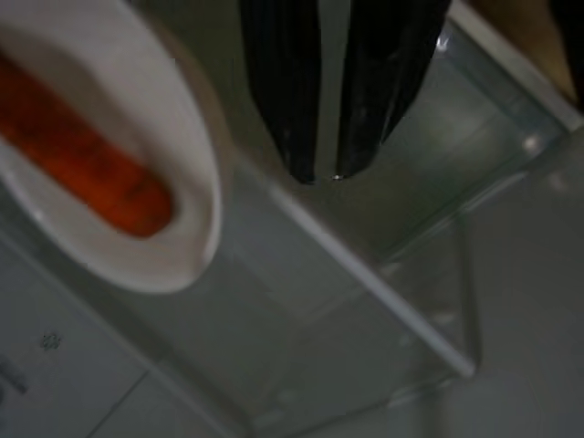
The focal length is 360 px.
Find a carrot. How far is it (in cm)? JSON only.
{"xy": [129, 196], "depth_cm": 18.9}
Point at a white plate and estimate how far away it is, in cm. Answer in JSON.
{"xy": [114, 90], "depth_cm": 18.7}
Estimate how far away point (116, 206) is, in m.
0.189
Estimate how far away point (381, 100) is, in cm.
7.1
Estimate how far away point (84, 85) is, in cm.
18.9
